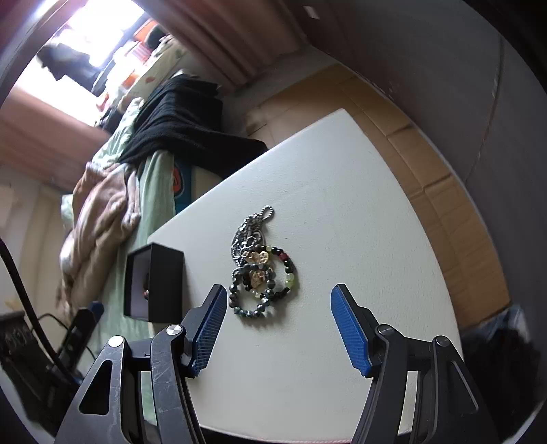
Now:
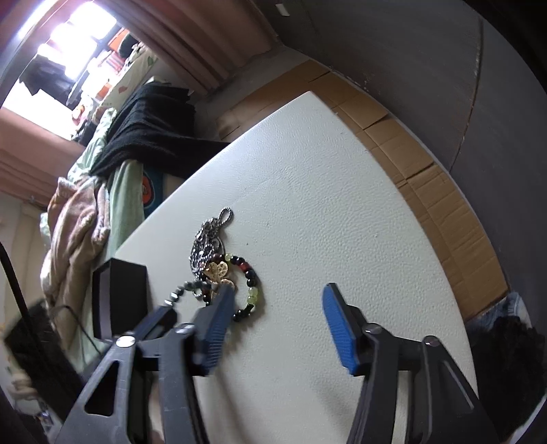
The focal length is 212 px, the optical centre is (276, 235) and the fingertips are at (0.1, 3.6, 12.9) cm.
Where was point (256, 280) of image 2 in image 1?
[293, 268]
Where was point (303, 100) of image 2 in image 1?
[337, 118]
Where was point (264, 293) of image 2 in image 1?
[299, 279]
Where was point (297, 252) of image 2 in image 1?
[329, 248]
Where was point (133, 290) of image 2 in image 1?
[170, 273]
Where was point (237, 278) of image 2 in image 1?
[275, 266]
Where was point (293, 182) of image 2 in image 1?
[327, 189]
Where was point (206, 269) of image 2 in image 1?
[248, 257]
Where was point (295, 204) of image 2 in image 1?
[329, 208]
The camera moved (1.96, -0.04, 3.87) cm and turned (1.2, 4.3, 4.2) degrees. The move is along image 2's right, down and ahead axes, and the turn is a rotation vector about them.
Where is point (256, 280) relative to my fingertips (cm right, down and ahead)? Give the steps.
In image 1: (293, 268)
Lens distortion: small
Corrected for the turn = (293, 268) rotated by (-1.2, -4.3, -4.2) degrees = (280, 272)
Disparity in x = 280 - 256 = 24 px
Pixels from centre = 280 - 276 = 4 px
Depth = (focal length × move right - pixels from centre × move ahead) / disparity = (212 × 1.96 - 4 × 3.87) / 24 = (415.52 - 15.48) / 24 = 400.04 / 24 = 16.7 cm
Right of the camera ≈ -1.6 cm
Down from the camera ≈ 3.7 cm
From the fingertips = (right, down, depth) - fingertips = (-1.6, 3.7, 16.7) - (0.1, 3.6, 12.9) = (-1.7, 0.1, 3.8) cm
Between the fingers? no
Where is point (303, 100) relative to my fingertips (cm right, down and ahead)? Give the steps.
In image 1: (337, 118)
Lens distortion: noticeable, but triangulation still works here
Corrected for the turn = (337, 118) rotated by (-1.2, -4.3, -4.2) degrees = (311, 122)
Disparity in y = 122 - 100 = 22 px
Pixels from centre = 122 - 235 = -113 px
Depth = (focal length × move down - pixels from centre × move ahead) / disparity = (212 × (-0.04) - (-113) × 3.87) / 22 = (-8.48 - (-437.31)) / 22 = 428.83 / 22 = 19.5 cm
Right of the camera ≈ 2.9 cm
Down from the camera ≈ -14.6 cm
From the fingertips = (right, down, depth) - fingertips = (2.9, -14.6, 19.5) - (0.1, 3.6, 12.9) = (2.8, -18.2, 6.6) cm
Between the fingers? no
